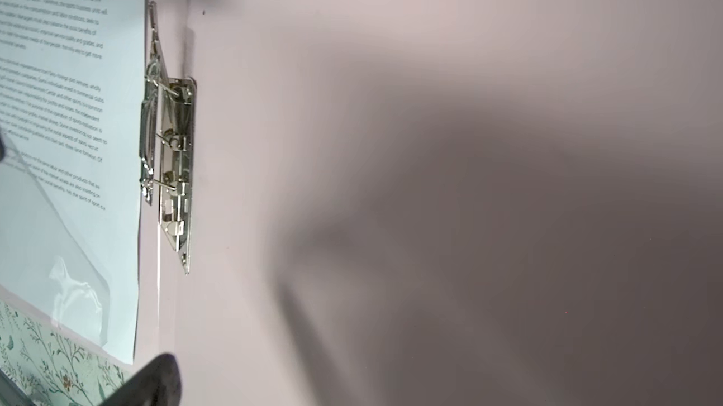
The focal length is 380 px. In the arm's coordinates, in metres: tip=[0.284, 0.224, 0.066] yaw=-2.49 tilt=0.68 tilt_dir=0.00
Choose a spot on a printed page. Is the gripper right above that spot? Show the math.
Printed page: pixel (33, 52)
Where the gripper would land: (446, 290)
Gap right in the image: about -0.340 m
Gap up in the image: about 0.116 m
Image right, in the arm's axes = (cos(yaw), sin(yaw)) = (cos(-2.49), sin(-2.49)) = (-0.795, -0.606)
Image up, in the arm's axes = (-sin(yaw), cos(yaw)) = (0.606, -0.795)
Move = gap right * image right + gap up * image up = -0.340 * (-0.795, -0.606) + 0.116 * (0.606, -0.795) = (0.341, 0.114) m
New position = tip + move = (0.284, 0.224) + (0.341, 0.114) = (0.625, 0.338) m
Length of the move = sqrt(0.341^2 + 0.114^2) = 0.360 m
Lined up (within 0.02 m)? 0.360 >= 0.02, so no
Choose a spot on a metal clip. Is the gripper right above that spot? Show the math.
Metal clip: pixel (170, 173)
Where the gripper would land: (446, 290)
Gap right in the image: about -0.165 m
Gap up in the image: about 0.034 m
Image right, in the arm's axes = (cos(yaw), sin(yaw)) = (cos(-2.49), sin(-2.49)) = (-0.795, -0.606)
Image up, in the arm's axes = (-sin(yaw), cos(yaw)) = (0.606, -0.795)
Move = gap right * image right + gap up * image up = -0.165 * (-0.795, -0.606) + 0.034 * (0.606, -0.795) = (0.152, 0.073) m
New position = tip + move = (0.284, 0.224) + (0.152, 0.073) = (0.436, 0.297) m
Length of the move = sqrt(0.152^2 + 0.073^2) = 0.169 m
Lined up (within 0.02 m)? 0.169 >= 0.02, so no
